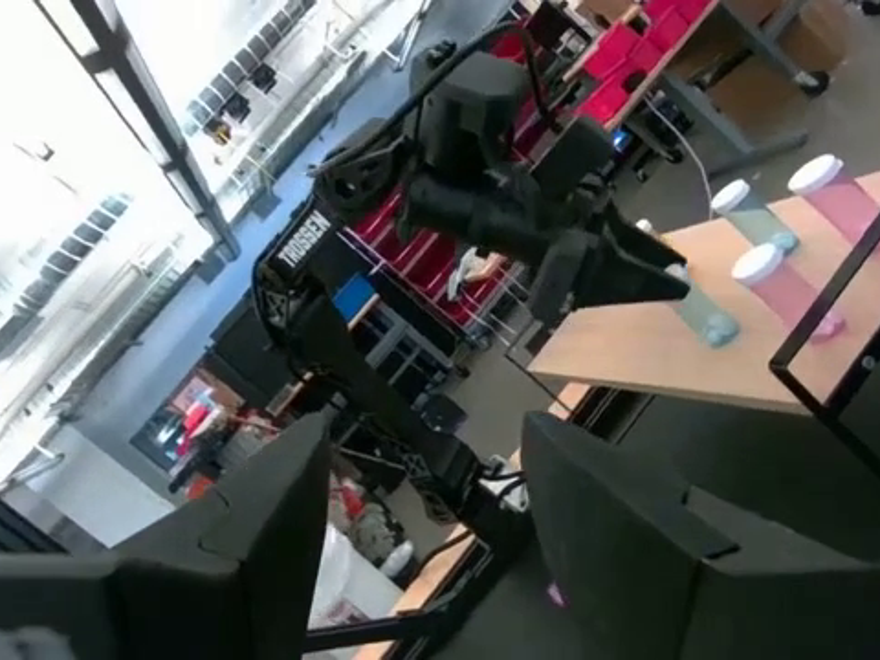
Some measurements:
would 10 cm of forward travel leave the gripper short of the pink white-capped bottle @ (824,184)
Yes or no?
Yes
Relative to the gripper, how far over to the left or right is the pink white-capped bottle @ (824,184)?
Right: 257 mm
